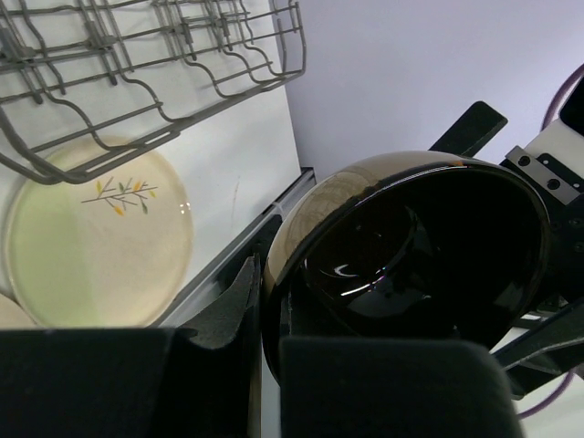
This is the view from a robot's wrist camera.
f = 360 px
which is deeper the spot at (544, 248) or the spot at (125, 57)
spot at (125, 57)

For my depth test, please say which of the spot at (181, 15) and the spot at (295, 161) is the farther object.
spot at (295, 161)

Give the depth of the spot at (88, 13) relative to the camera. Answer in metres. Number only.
0.337

